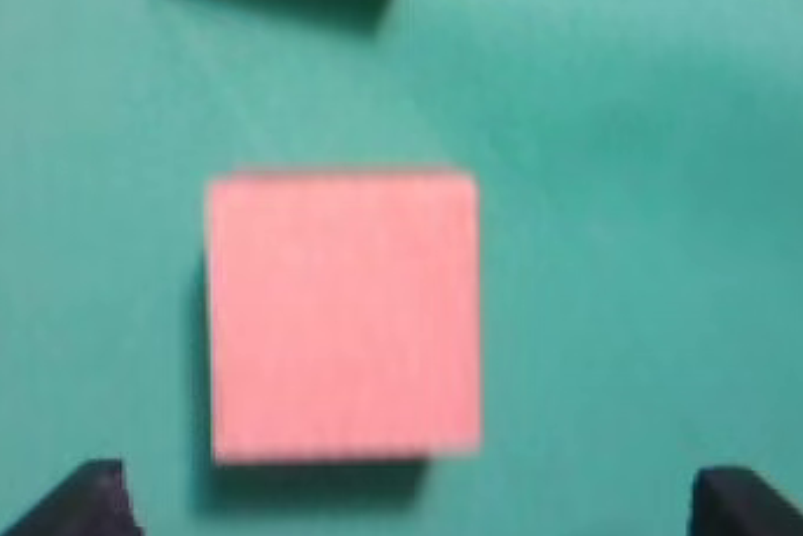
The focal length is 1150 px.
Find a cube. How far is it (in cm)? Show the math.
Pixel: (345, 314)
Endpoints: (341, 174), (347, 460)
Span in the image = sqrt((347 - 341)**2 + (460 - 174)**2) = 286 px
True span ~ 3.2 cm
Distance = focal length * true span / span in the image = 1150 * 3.2 / 286 = 12.9 cm
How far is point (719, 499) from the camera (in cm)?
10.6
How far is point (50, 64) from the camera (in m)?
0.154
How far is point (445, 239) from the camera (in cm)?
12.7
